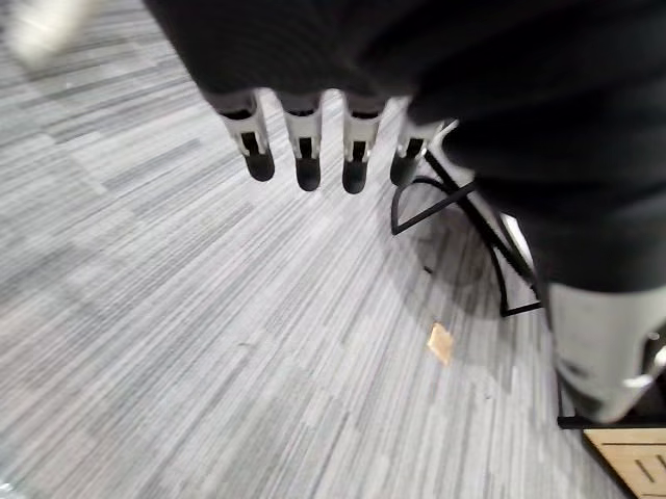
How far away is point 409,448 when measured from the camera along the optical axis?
27.18 inches

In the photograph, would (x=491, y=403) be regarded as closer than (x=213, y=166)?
No

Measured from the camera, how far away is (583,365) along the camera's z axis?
0.379 ft

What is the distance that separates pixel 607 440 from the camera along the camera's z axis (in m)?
1.28

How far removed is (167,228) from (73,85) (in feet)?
0.92

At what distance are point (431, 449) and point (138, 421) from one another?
61.5 centimetres

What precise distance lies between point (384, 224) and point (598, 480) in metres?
1.38

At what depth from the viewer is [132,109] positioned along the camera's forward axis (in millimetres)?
575

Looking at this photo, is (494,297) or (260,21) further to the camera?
(494,297)

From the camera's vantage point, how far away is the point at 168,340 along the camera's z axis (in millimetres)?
470

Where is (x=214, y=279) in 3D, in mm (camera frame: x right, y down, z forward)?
(-223, 36, 552)

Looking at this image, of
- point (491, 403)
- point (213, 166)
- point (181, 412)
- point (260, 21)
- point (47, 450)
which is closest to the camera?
point (260, 21)

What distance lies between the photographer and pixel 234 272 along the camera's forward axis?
580 mm

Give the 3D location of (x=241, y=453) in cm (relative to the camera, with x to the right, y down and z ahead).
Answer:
(-15.1, 29.6, 47.8)

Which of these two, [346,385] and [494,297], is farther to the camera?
[494,297]

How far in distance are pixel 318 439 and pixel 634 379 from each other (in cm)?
55.4

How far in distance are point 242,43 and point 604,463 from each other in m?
1.95

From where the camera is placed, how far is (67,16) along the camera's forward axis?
558 mm

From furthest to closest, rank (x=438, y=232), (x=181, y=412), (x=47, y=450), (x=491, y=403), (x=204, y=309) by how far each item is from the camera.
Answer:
1. (x=438, y=232)
2. (x=491, y=403)
3. (x=204, y=309)
4. (x=181, y=412)
5. (x=47, y=450)

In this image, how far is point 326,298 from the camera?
2.299 ft

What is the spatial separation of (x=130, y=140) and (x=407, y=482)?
2.778 feet

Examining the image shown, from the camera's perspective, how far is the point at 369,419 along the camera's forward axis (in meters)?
0.65

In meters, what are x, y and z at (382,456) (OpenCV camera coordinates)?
(0.082, 0.402, 0.638)
